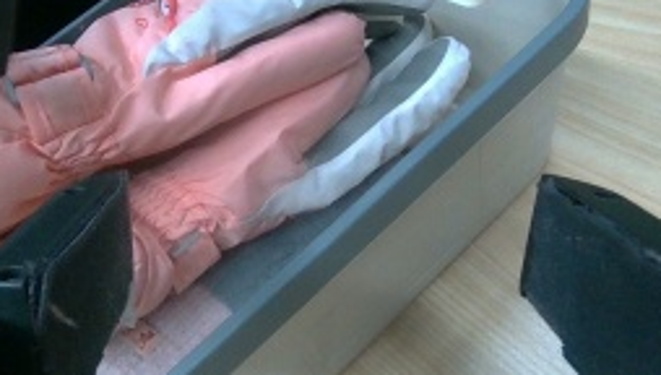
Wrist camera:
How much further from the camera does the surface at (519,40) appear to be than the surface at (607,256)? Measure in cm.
16.1 cm.
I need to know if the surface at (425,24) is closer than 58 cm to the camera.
Yes
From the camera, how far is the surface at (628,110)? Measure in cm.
I'd estimate 26.5 cm.
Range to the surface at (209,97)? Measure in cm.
It's 18.0 cm away.
